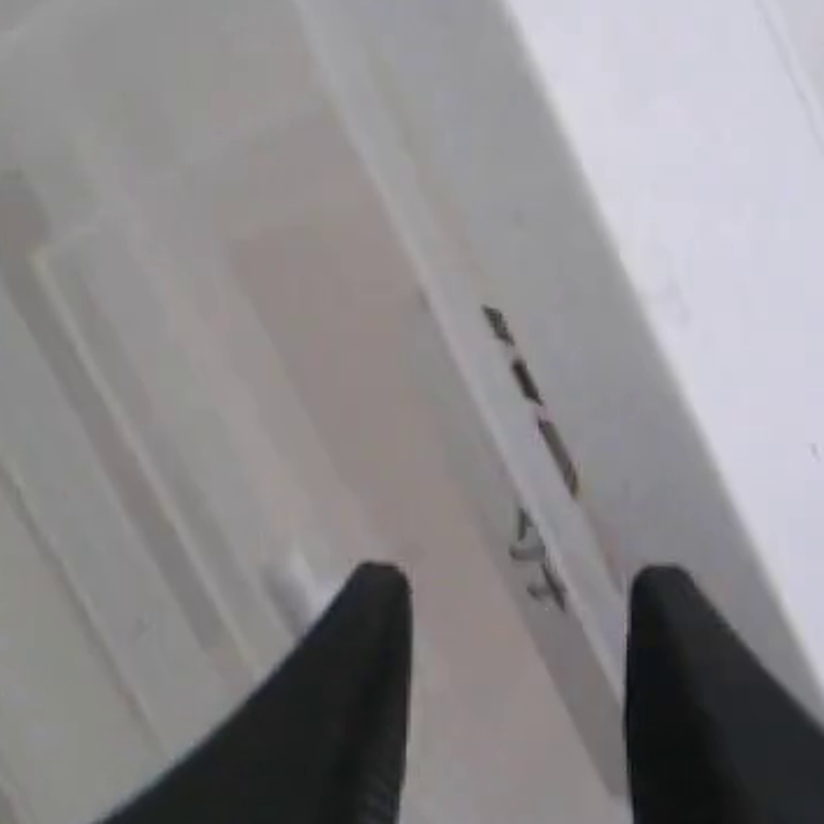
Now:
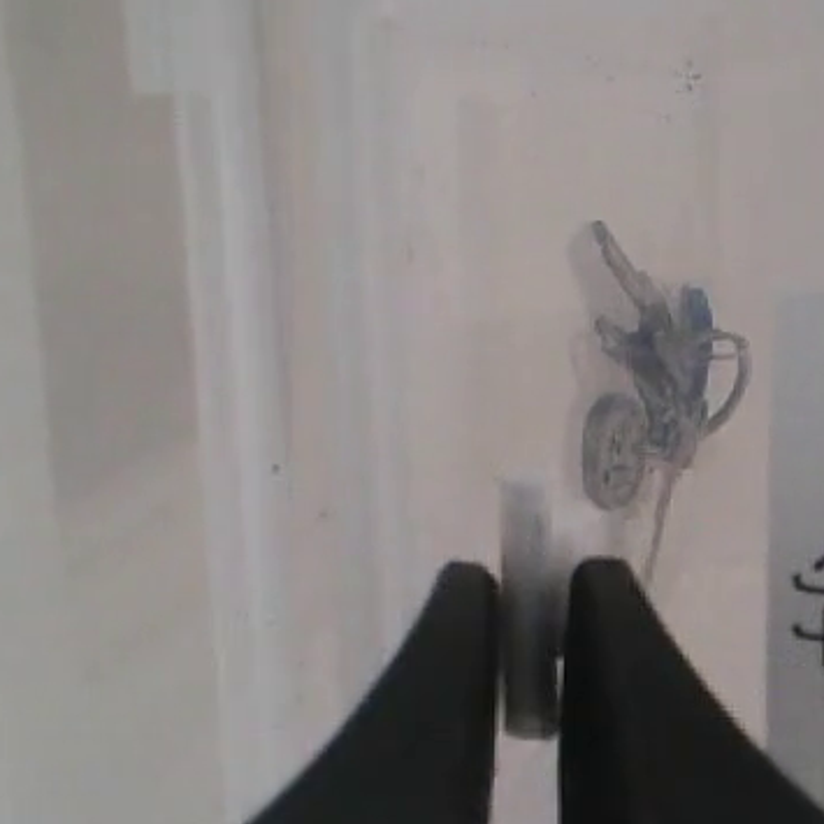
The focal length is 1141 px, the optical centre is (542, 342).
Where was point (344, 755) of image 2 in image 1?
on the gripper
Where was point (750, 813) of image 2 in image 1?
on the gripper
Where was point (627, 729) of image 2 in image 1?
on the gripper
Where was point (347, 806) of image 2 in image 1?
on the gripper
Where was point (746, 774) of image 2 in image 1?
on the gripper
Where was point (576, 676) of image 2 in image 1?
on the gripper
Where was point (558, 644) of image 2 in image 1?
on the gripper
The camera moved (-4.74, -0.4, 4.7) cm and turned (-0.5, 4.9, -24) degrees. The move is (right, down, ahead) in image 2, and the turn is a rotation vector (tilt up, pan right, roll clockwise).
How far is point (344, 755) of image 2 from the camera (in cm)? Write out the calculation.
In image 1: it moves with the camera, so can't triangulate
Depth by eye ≈ 8.0 cm
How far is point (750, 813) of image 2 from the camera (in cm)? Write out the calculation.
In image 1: it moves with the camera, so can't triangulate
Depth by eye ≈ 7.4 cm
